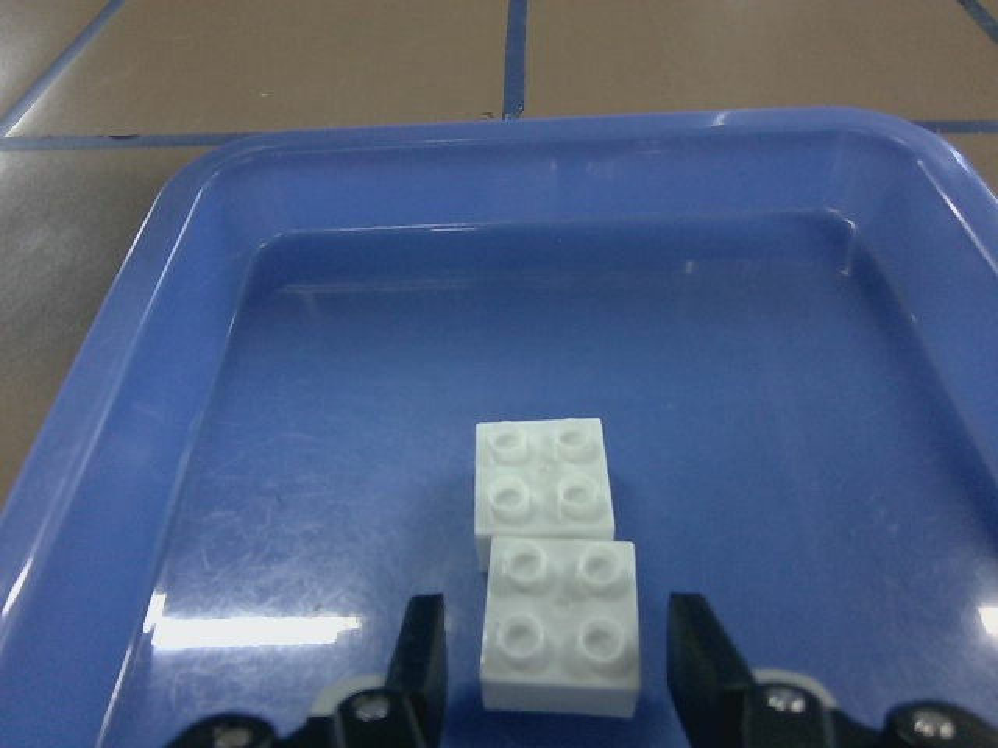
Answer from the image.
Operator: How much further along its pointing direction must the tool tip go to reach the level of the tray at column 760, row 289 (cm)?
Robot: 9.2 cm ahead.
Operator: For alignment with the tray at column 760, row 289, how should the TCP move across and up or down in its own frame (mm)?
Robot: It's 74 mm to the right and 76 mm up.
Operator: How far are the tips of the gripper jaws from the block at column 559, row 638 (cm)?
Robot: Around 1.5 cm, I'd say.
